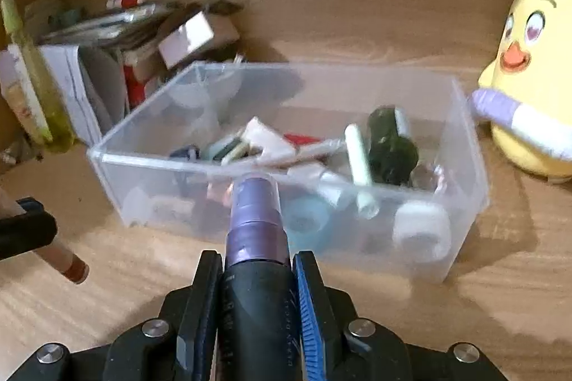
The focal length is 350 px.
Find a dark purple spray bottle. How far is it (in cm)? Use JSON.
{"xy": [258, 358], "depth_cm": 8.2}
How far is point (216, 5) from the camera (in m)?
0.363
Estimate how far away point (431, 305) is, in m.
0.183
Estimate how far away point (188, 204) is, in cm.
23.4
